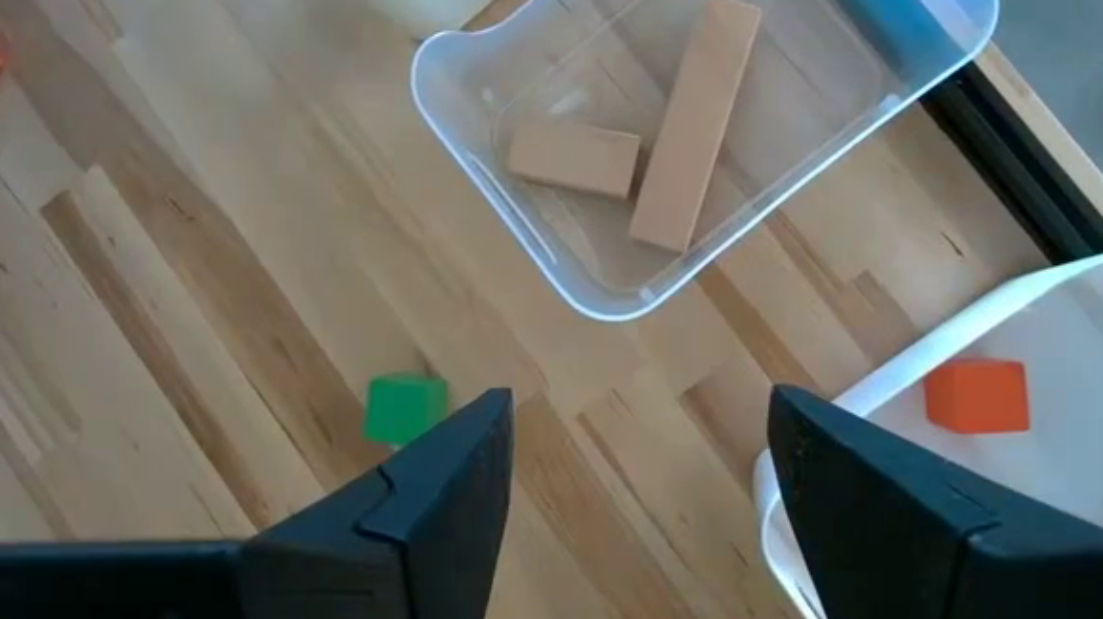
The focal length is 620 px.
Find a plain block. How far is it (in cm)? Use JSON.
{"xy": [702, 92], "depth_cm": 29.4}
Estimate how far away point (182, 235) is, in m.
0.337
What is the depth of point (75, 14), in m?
0.345
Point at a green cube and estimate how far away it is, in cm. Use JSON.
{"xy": [410, 398], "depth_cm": 29.5}
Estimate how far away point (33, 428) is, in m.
0.343
